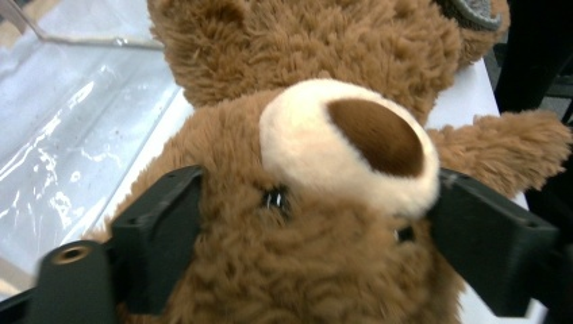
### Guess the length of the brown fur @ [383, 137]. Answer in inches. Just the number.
1.3

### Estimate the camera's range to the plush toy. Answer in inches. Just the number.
3.5

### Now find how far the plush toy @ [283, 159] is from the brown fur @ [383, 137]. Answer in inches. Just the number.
1.3

